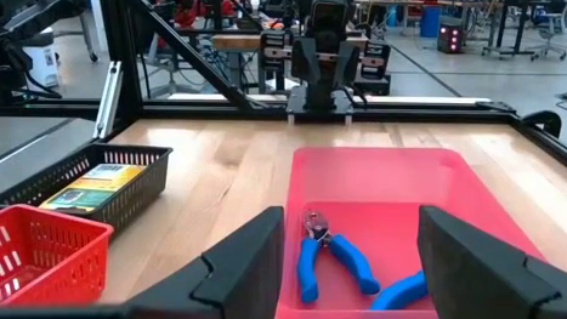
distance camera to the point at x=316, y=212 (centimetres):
44.1
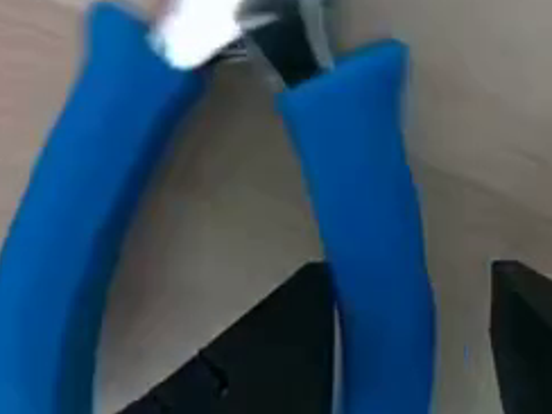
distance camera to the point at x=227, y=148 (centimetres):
11.1
